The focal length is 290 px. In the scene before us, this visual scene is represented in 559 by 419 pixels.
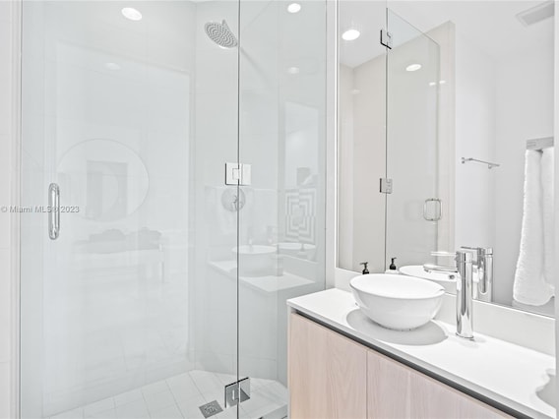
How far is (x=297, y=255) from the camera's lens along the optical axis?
1.61 meters

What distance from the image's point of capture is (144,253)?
157cm

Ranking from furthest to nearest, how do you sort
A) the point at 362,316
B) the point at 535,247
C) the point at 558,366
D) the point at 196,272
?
the point at 196,272
the point at 362,316
the point at 535,247
the point at 558,366

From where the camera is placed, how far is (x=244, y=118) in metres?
1.55

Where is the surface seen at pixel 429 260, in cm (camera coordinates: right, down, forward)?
(63, 21, 123)

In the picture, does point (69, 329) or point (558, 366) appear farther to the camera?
point (69, 329)

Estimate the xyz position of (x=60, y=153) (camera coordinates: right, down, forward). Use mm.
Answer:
(-989, -251, 1246)

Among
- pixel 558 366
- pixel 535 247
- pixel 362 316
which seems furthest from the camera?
pixel 362 316

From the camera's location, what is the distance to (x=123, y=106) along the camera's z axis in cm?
145

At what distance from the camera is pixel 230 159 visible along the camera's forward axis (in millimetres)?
1529

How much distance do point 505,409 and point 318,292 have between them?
2.86 ft

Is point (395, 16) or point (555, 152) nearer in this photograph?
point (555, 152)

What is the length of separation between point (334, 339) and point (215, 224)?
902mm

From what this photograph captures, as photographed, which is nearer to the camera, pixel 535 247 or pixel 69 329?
pixel 535 247

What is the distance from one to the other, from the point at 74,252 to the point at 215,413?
1051mm

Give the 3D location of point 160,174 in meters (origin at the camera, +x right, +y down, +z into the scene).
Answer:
(-0.68, -0.20, 1.60)

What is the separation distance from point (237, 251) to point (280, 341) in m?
0.54

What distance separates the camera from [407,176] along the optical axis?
1335mm

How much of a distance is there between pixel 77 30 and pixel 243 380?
1.90m

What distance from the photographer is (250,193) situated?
155 centimetres

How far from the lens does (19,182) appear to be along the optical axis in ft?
3.54

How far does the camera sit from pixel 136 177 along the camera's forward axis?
151 cm

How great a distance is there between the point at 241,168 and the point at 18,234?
99 centimetres
